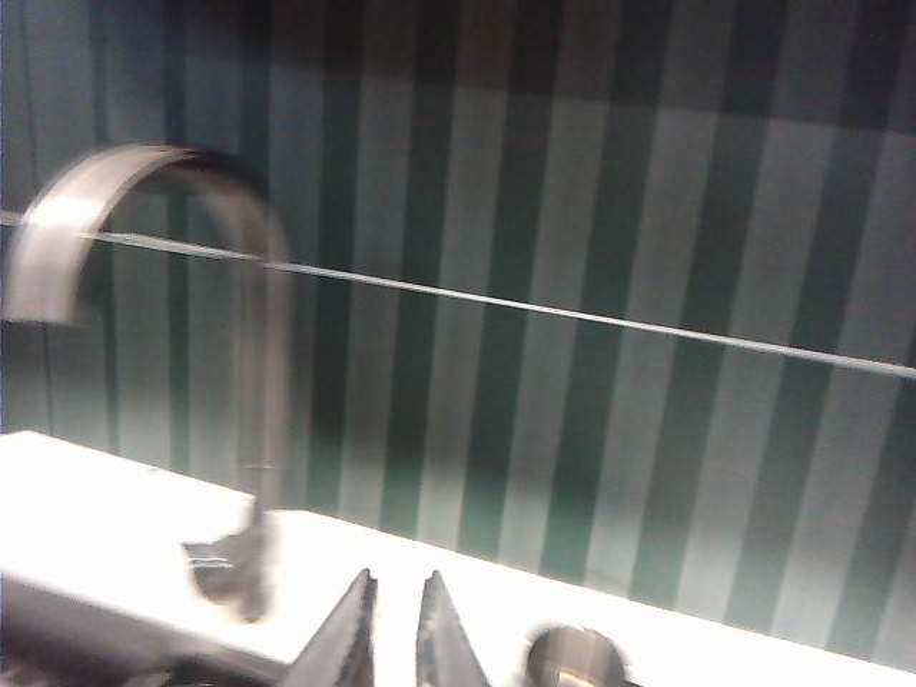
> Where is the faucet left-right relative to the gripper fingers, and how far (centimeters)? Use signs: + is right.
-19.6
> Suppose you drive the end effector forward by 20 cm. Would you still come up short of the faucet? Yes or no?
Yes
